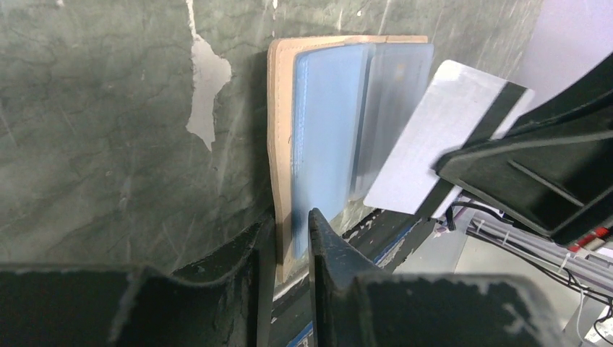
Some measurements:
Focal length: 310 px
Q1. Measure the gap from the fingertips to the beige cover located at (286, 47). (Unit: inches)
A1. 2.9 in

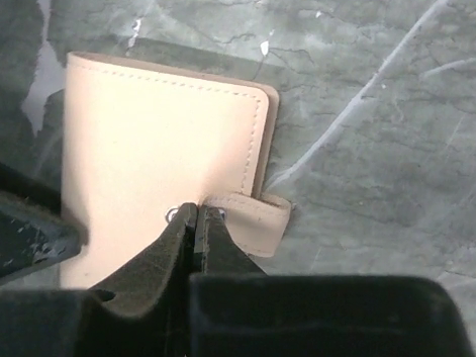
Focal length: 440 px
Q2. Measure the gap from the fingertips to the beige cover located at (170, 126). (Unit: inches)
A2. 1.3 in

